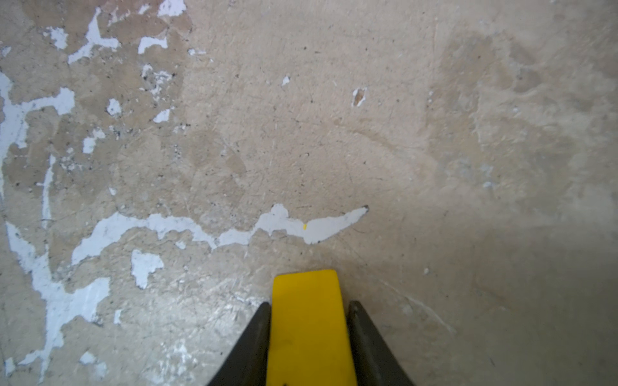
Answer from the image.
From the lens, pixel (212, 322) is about 9.9 centimetres away.
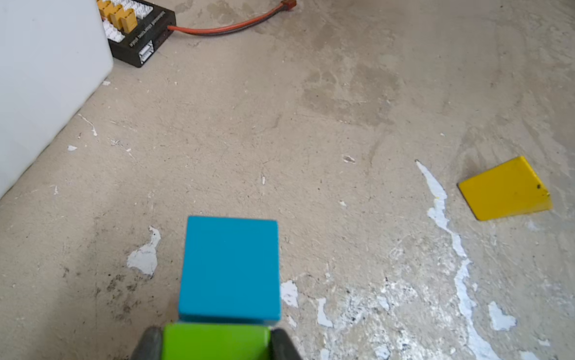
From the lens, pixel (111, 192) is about 22.7 centimetres away.
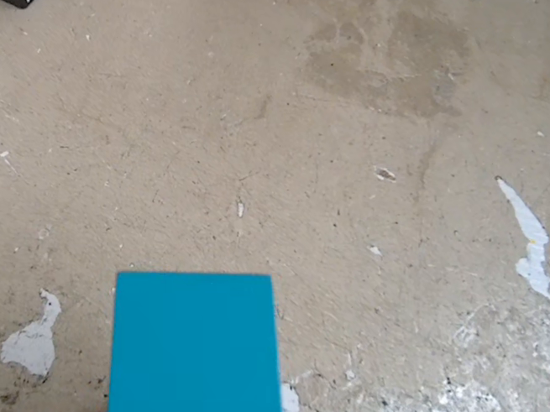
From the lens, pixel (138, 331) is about 10.2 centimetres away.
